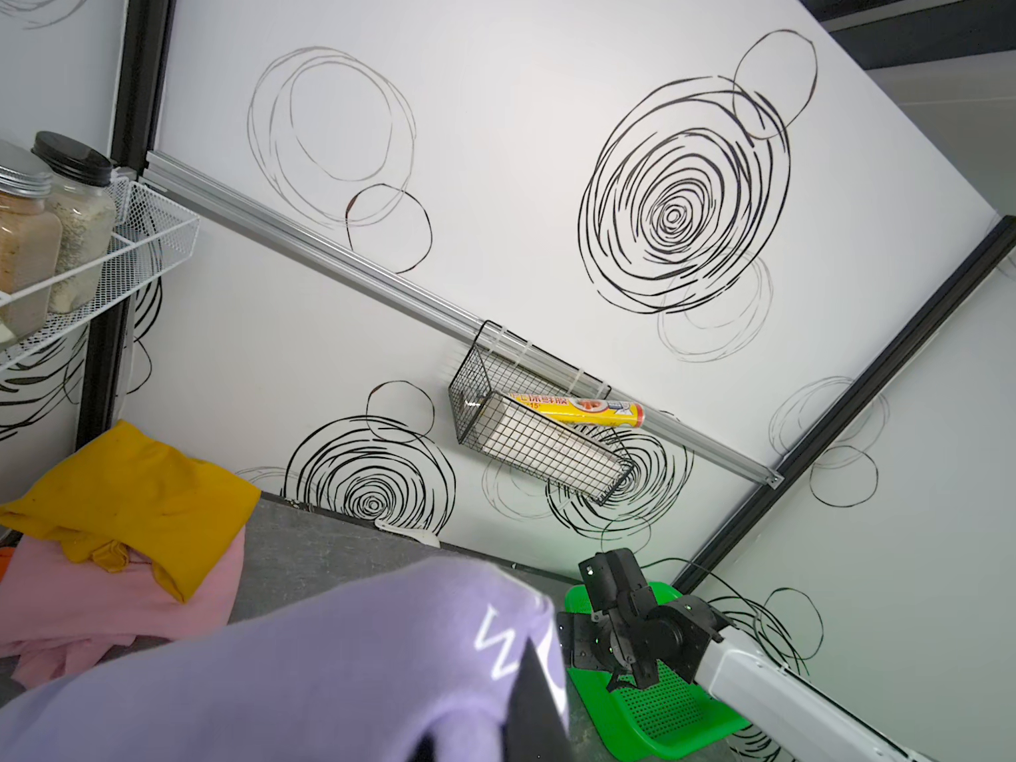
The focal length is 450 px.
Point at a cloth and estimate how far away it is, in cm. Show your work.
Position in the image: (127, 494)
Opposite edges: (96, 562), (154, 441)
Size in pixels = sqrt((154 - 96)^2 + (562 - 441)^2) = 134 px
Real size: about 15.2 cm
Depth = focal length * real size / size in pixels = 450 * 15.2 / 134 = 51.0 cm
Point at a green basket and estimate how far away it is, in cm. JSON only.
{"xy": [673, 705], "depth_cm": 78.7}
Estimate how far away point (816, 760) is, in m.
0.391
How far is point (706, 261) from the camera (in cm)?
71.9
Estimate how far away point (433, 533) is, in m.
0.897
